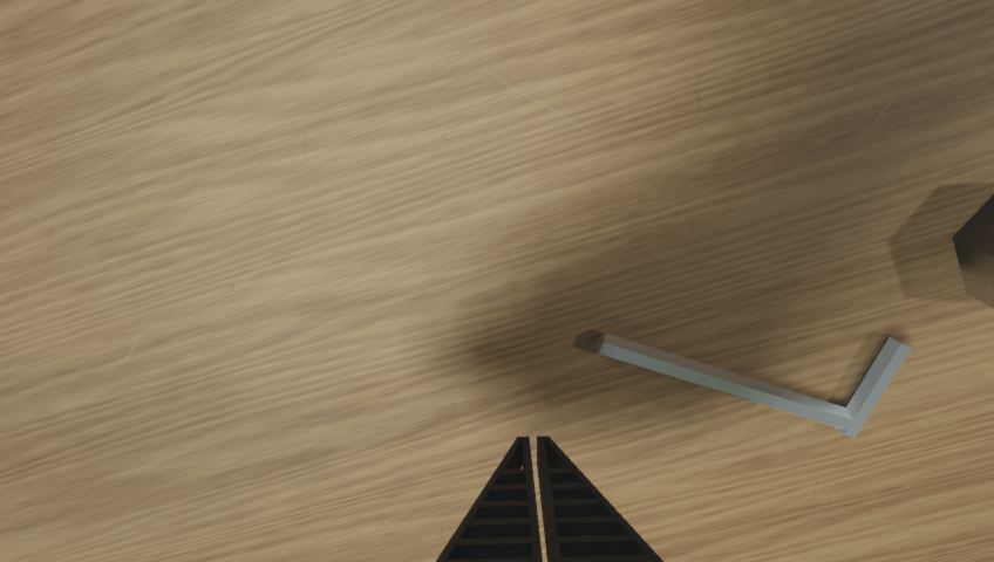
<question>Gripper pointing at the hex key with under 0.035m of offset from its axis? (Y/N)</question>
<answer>N</answer>
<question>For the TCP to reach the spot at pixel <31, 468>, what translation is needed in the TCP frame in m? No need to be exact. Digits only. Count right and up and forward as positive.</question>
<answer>[-0.16, -0.02, 0.02]</answer>
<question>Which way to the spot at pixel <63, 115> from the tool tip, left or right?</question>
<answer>left</answer>
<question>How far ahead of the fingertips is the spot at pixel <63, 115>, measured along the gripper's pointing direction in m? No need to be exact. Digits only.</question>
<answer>0.02</answer>
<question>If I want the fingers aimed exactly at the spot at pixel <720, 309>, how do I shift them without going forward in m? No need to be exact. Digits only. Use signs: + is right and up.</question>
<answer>[0.05, 0.03]</answer>
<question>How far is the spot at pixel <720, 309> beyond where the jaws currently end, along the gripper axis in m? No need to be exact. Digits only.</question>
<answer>0.02</answer>
